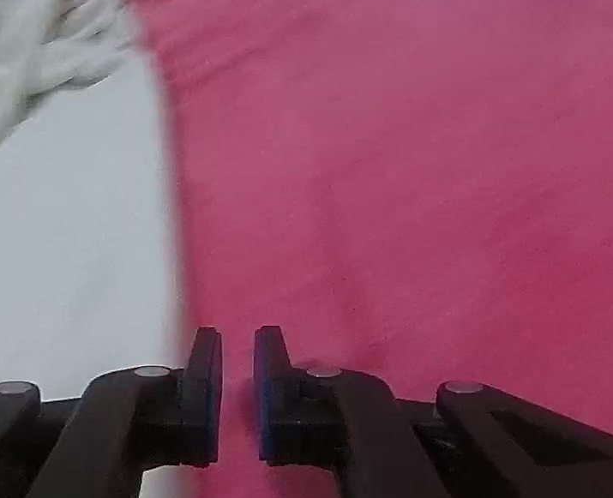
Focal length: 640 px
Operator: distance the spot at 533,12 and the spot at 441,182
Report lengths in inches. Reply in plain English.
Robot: Roughly 3.1 in.
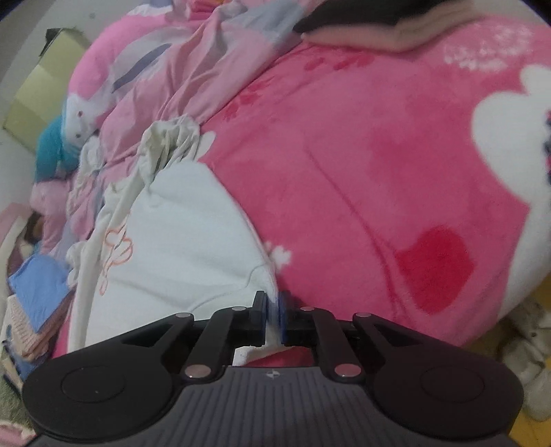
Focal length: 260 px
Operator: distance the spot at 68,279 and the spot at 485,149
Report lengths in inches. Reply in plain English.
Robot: Roughly 31.6 in.
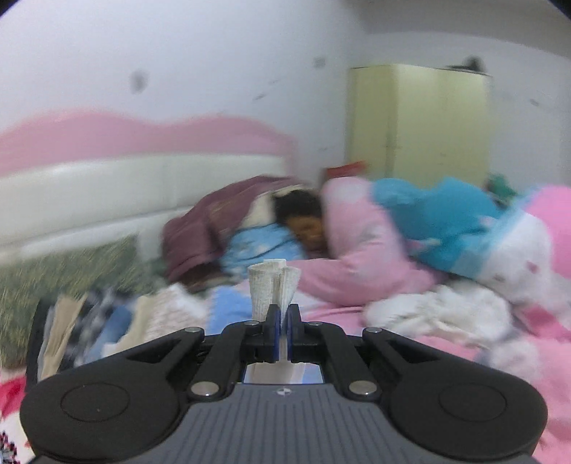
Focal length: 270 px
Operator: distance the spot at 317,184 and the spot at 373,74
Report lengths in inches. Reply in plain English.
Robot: Roughly 38.4 in.
